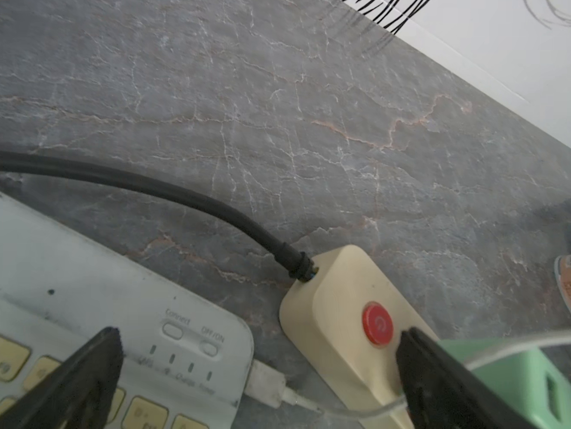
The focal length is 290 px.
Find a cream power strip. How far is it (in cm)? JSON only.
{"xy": [346, 315], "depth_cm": 12.4}
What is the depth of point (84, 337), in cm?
10.3
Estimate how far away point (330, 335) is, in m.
0.117
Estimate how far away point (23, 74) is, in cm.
13.4
